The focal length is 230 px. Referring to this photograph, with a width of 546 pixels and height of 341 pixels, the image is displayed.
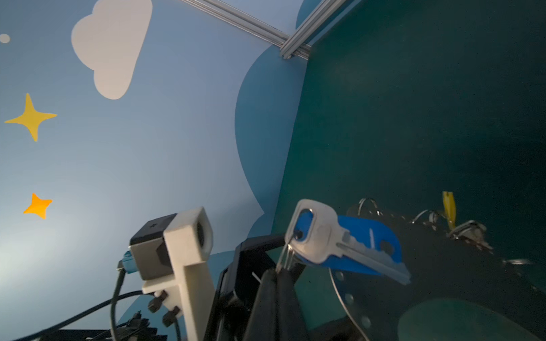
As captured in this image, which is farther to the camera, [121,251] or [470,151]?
[121,251]

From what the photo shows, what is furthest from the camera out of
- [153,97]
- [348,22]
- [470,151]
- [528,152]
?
[153,97]

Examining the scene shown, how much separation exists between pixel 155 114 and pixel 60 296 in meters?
0.503

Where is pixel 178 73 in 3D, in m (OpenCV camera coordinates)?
(-0.288, -0.279, 0.672)

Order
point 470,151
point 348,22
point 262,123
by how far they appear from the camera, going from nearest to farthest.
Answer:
point 470,151, point 348,22, point 262,123

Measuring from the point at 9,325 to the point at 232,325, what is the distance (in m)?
0.782

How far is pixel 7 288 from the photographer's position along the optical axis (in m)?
0.577

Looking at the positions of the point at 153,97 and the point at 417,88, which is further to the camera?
the point at 153,97

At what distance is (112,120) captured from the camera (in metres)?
0.624

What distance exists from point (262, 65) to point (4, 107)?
0.690 m

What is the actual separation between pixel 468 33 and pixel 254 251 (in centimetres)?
37.4

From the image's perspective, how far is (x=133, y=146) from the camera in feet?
2.121

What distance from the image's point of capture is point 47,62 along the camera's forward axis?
0.564 meters

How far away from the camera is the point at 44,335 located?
0.534ft

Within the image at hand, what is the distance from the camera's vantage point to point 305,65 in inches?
32.12

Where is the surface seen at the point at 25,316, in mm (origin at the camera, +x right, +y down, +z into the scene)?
(-611, 335, 594)

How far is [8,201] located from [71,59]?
0.363 meters

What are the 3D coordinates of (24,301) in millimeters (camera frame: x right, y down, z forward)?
(-614, 301, 591)

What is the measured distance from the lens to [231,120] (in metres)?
0.738

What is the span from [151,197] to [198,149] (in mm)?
187

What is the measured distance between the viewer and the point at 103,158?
2.044 feet

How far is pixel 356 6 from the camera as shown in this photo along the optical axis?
1.814 ft

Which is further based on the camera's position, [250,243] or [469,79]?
[469,79]
